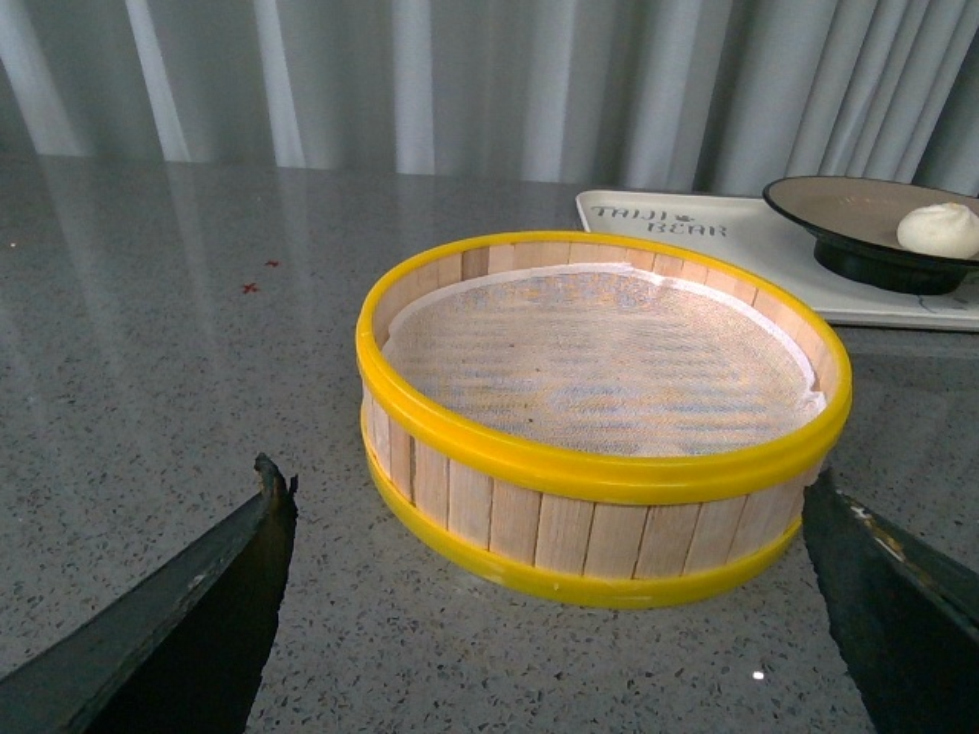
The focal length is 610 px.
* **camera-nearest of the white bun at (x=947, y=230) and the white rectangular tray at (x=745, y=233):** the white bun
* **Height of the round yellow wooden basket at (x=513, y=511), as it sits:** 66 millimetres
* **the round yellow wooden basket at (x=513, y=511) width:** 183 millimetres
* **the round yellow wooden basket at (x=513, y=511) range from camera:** 213 millimetres
